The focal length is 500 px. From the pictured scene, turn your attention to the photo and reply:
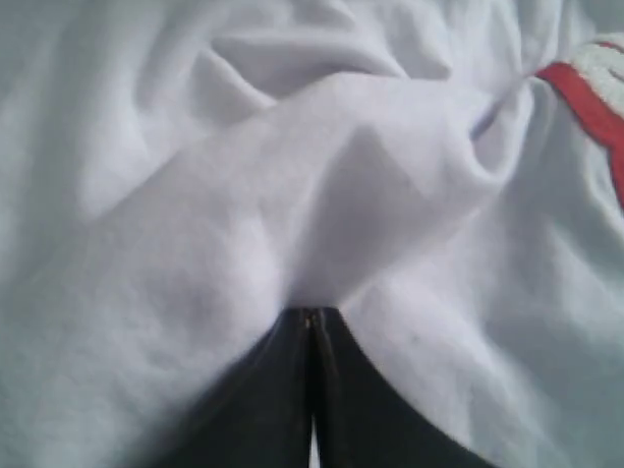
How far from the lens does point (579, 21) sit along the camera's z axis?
0.189 m

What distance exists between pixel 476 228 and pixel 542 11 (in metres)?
0.087

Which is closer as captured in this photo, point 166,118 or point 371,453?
point 371,453

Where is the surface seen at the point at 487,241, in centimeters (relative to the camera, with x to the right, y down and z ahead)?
(5.5, 0.2, 15.9)

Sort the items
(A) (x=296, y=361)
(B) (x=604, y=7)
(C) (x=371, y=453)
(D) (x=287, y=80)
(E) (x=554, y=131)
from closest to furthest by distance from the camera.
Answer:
(C) (x=371, y=453), (A) (x=296, y=361), (D) (x=287, y=80), (E) (x=554, y=131), (B) (x=604, y=7)

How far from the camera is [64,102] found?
0.402 ft

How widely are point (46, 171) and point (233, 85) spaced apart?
51 mm

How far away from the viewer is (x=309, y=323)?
0.351 feet

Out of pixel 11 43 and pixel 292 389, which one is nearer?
pixel 292 389

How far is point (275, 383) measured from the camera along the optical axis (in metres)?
0.084

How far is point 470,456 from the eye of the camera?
64 mm

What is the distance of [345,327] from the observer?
0.105m

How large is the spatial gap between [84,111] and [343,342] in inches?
3.28

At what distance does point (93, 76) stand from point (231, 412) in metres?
0.093

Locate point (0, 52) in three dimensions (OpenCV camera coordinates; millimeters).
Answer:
(-77, -45, 121)

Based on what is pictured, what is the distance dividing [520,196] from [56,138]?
137 millimetres

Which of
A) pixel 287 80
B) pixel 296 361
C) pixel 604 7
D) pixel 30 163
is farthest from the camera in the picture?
pixel 604 7

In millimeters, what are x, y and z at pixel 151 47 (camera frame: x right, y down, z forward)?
(-43, -50, 132)

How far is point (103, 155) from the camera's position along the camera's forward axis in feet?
0.389

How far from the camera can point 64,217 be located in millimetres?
114

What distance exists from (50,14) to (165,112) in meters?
0.039

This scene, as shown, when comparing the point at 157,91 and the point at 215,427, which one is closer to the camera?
the point at 215,427

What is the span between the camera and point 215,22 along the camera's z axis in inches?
5.45
